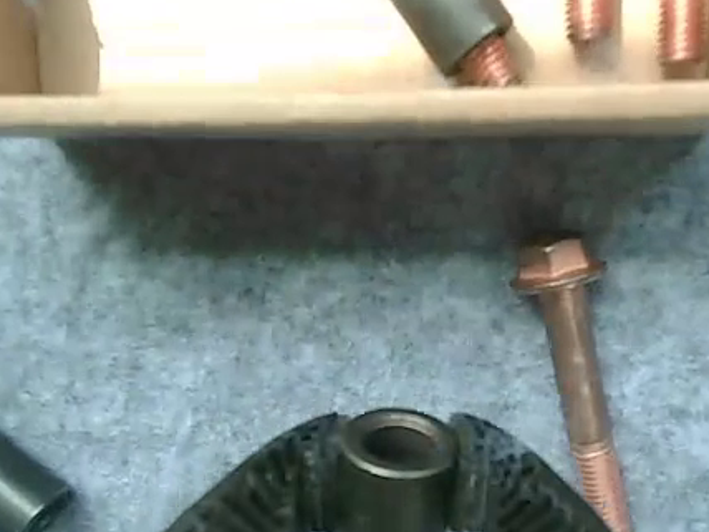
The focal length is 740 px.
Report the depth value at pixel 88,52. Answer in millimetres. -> It's about 182 mm away.
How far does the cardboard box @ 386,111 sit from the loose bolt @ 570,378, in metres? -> Best guess: 0.076 m.
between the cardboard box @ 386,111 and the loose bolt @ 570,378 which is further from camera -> The loose bolt is further away.
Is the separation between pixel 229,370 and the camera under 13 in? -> yes
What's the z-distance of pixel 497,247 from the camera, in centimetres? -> 16.8 cm, roughly.
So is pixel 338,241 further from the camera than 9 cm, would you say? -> yes
